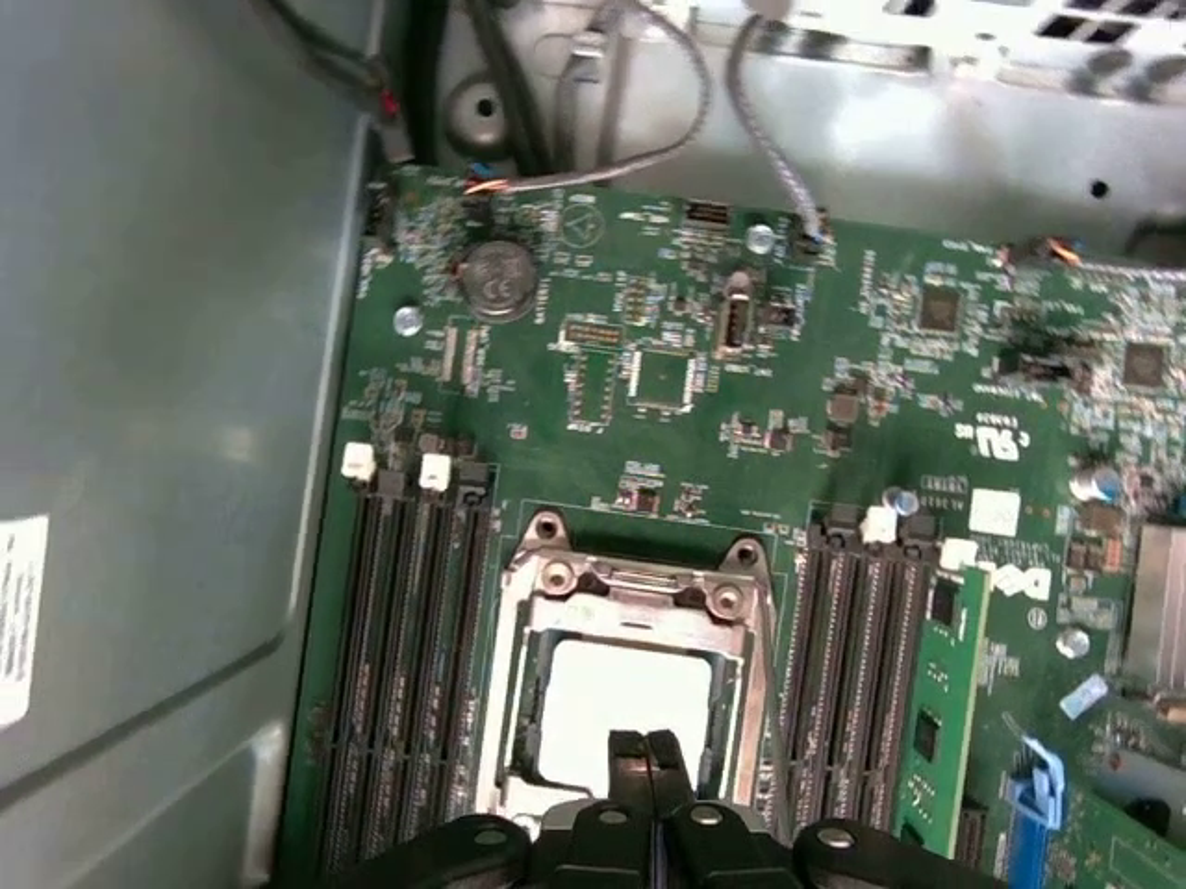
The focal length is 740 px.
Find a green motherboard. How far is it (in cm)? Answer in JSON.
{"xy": [677, 375], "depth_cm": 20.4}
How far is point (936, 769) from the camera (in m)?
0.179
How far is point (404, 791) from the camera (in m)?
0.201
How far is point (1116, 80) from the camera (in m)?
0.217
